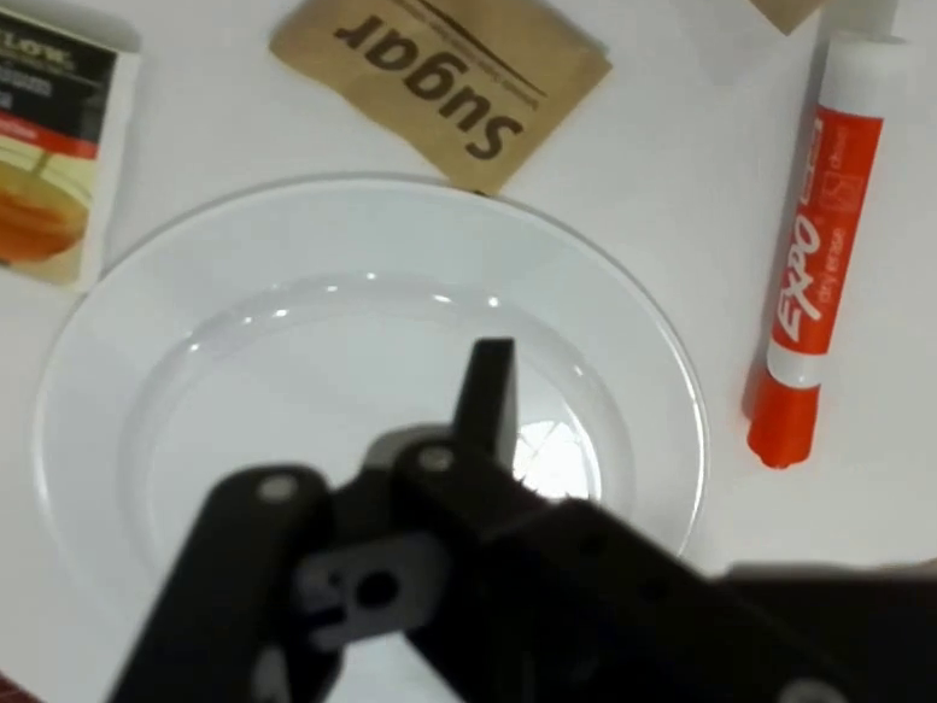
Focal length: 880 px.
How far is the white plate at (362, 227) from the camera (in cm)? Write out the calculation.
Physical size: about 17.4 cm
Edges: (34, 473), (666, 321)
Size in the image = sqrt((666 - 34)^2 + (473 - 321)^2) = 650 px
Depth = focal length * physical size / size in the image = 880 * 17.4 / 650 = 23.6 cm
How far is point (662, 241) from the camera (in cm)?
23.0
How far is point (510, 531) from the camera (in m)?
0.09
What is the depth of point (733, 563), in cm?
28.1
